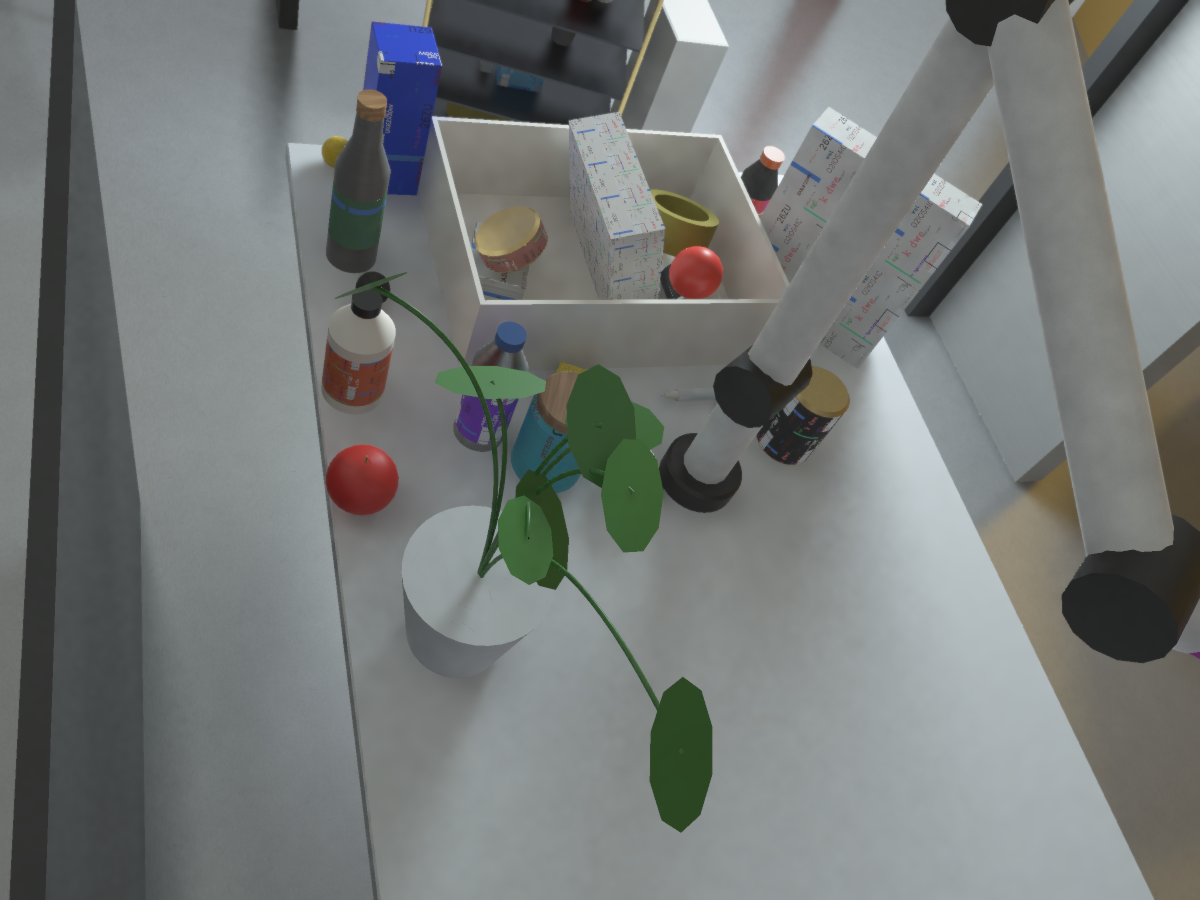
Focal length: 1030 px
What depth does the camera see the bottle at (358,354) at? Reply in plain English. Roughly 1037 mm.
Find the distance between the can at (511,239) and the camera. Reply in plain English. Estimated at 1211 mm.
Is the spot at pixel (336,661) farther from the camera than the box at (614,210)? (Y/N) Y
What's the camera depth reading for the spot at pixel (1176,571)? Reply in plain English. 647 mm, roughly.
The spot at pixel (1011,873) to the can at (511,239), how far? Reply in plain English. Just about 872 mm.
